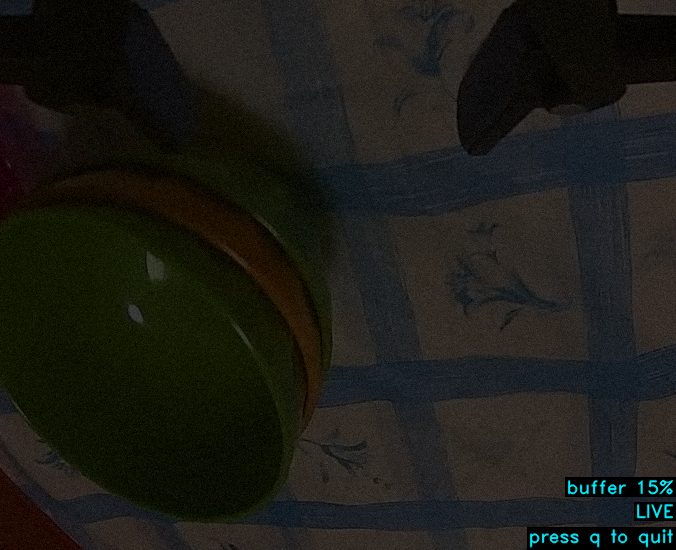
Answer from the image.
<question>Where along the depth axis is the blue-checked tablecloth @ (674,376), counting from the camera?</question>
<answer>32.7 cm</answer>
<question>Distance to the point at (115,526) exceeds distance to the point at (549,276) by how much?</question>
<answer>21.0 cm</answer>
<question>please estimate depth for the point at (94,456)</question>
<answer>29.9 cm</answer>
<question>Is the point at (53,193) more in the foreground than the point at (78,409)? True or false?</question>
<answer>true</answer>
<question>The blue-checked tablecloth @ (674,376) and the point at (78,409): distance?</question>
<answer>29.8 cm</answer>
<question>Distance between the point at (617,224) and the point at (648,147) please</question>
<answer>3.9 cm</answer>
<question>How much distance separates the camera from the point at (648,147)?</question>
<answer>27.2 cm</answer>
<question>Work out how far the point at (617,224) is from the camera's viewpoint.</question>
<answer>29.4 cm</answer>
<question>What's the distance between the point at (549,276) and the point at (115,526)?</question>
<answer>40.6 cm</answer>
